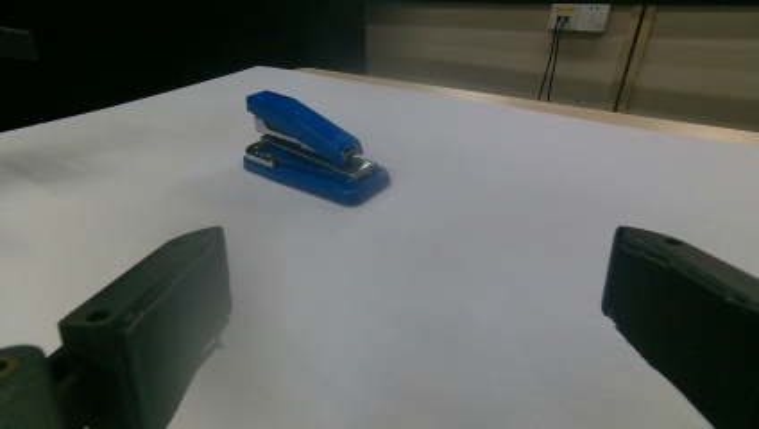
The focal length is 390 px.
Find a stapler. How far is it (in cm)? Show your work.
Location: (305, 156)
Opposite edges: (301, 188), (325, 119)
Size in the image = sqrt((325 - 301)^2 + (188 - 119)^2) = 73 px
Real size ≈ 5.6 cm
Depth = focal length * real size / size in the image = 390 * 5.6 / 73 = 29.9 cm
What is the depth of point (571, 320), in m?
0.18
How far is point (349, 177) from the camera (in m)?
0.28
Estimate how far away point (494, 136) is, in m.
0.37
